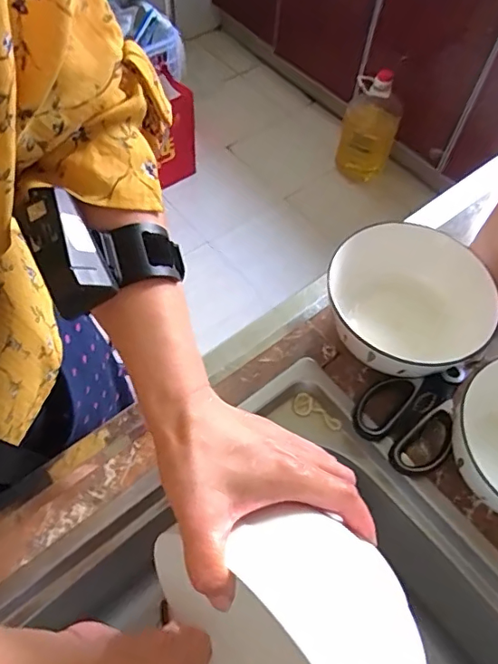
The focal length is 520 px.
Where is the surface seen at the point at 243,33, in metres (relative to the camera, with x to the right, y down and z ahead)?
(-0.022, -1.159, 1.997)

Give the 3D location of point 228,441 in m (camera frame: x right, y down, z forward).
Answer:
(-0.011, 0.060, 0.290)

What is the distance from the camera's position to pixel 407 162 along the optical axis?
1.722 meters

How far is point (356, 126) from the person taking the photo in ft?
5.201

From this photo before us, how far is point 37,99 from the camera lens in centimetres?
25.4

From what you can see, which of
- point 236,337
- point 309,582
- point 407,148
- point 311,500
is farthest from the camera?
point 407,148

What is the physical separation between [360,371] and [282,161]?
147.1 cm

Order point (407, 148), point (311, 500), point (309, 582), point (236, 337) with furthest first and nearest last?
point (407, 148) > point (236, 337) > point (311, 500) > point (309, 582)

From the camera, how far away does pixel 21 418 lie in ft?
1.299

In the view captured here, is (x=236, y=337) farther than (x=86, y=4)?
Yes

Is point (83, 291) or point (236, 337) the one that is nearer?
point (83, 291)

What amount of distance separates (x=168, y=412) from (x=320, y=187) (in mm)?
1548

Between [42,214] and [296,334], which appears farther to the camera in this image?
[296,334]

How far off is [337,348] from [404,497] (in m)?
0.150

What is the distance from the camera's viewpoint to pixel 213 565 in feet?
0.830

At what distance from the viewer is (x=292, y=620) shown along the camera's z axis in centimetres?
24.1

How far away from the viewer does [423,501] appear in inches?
17.48

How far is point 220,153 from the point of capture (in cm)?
192.5

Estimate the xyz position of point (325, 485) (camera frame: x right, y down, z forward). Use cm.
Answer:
(4.3, 8.6, 29.6)

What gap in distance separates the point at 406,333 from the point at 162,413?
0.320 meters

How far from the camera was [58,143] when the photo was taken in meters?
0.285

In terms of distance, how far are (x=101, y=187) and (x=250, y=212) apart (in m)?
1.537

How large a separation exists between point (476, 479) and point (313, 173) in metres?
1.507
